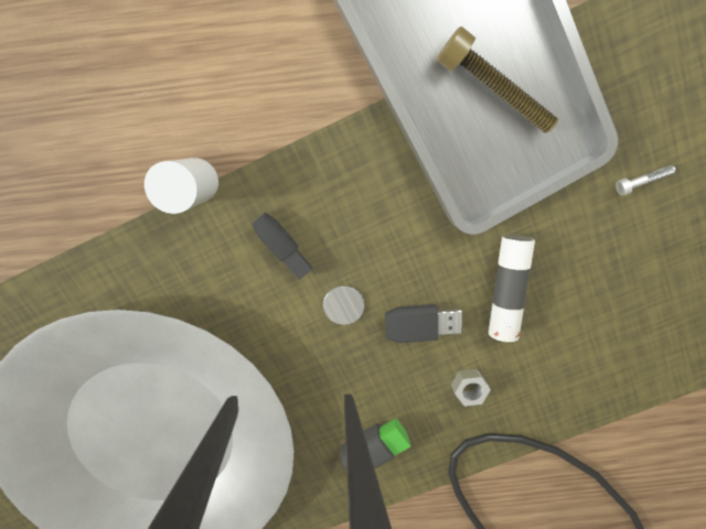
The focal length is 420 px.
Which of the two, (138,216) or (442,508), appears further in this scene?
(442,508)

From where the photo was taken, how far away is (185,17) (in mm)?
176

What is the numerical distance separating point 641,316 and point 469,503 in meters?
0.14

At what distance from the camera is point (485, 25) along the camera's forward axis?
0.18 m

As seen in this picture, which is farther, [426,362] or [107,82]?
[426,362]

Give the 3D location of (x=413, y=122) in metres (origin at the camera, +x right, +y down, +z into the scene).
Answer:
(0.025, -0.059, 0.177)

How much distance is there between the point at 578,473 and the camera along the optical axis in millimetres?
247

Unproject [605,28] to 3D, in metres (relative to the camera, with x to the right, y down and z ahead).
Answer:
(0.107, -0.100, 0.180)

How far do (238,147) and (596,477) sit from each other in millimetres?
263

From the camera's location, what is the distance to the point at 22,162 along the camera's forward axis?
0.19 metres

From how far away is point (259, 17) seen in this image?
17.6cm

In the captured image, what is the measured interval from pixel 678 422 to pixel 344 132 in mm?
242

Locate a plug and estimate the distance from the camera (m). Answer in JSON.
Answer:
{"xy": [281, 245], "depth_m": 0.193}

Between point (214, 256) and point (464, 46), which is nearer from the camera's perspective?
point (464, 46)

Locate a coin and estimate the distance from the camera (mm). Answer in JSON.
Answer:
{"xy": [343, 304], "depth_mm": 211}

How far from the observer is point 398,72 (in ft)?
0.59

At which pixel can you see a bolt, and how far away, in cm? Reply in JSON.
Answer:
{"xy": [493, 78], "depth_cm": 17.2}

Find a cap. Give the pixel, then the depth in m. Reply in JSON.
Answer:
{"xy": [180, 184], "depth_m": 0.165}

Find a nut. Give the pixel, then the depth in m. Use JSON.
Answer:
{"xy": [474, 393], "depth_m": 0.225}

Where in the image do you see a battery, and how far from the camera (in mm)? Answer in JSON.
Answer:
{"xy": [511, 287], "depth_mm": 198}

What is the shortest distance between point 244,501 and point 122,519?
0.231 ft

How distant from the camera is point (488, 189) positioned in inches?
7.68

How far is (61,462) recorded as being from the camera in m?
0.23
